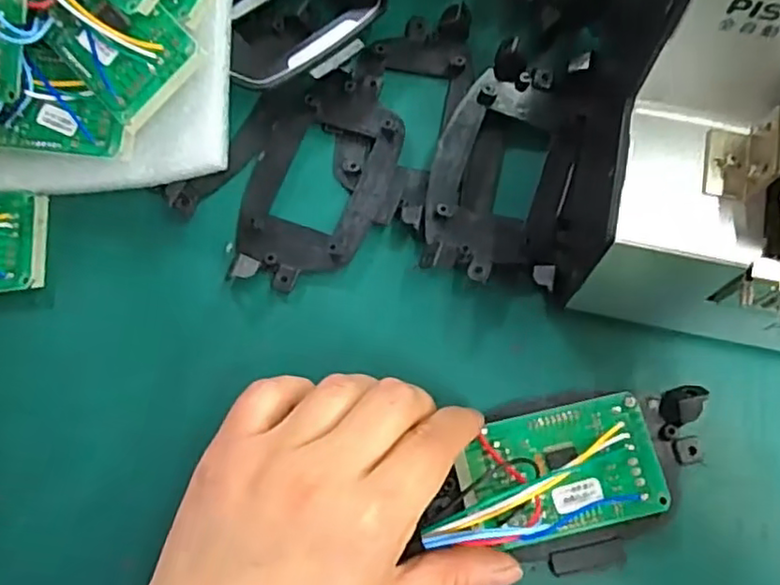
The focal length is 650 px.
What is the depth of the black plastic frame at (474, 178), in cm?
30.2
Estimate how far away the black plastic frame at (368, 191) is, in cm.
30.6
